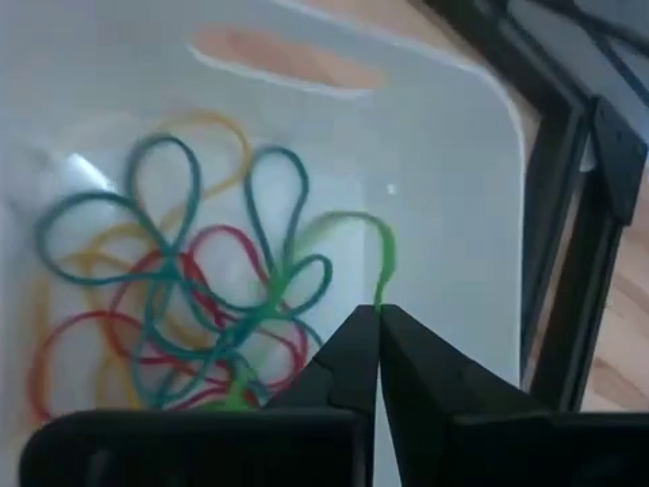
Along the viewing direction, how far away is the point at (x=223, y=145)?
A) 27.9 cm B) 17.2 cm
B
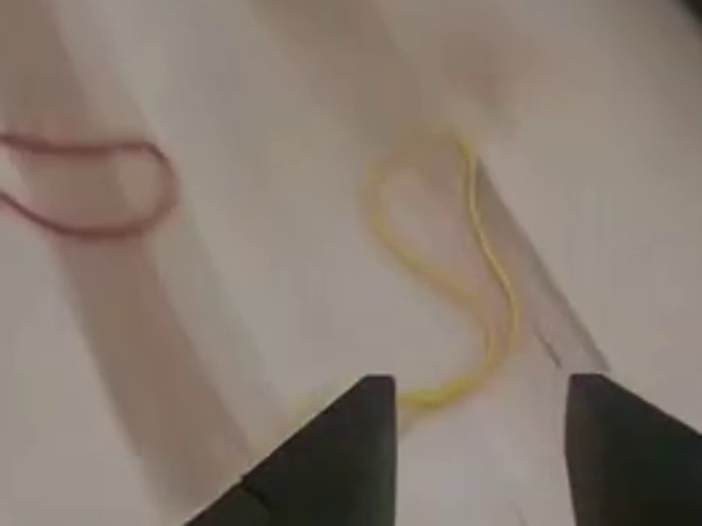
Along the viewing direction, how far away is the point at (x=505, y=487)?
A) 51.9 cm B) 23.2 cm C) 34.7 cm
B
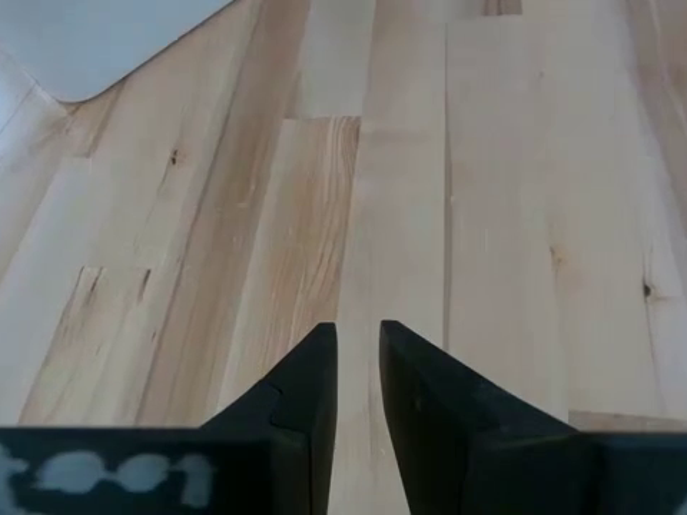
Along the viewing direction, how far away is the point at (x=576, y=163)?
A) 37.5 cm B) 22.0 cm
B
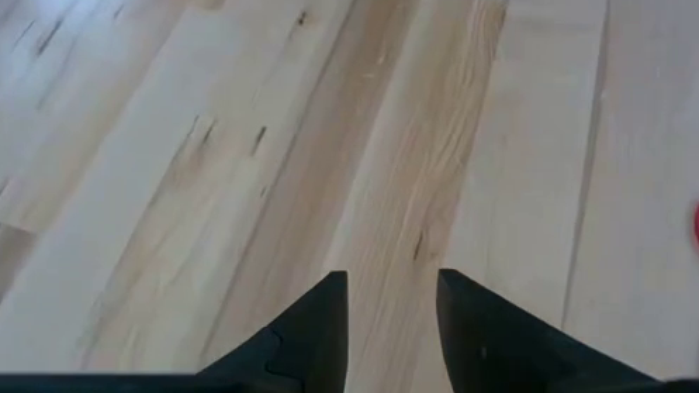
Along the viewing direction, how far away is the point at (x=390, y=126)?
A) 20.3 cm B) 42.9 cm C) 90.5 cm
A
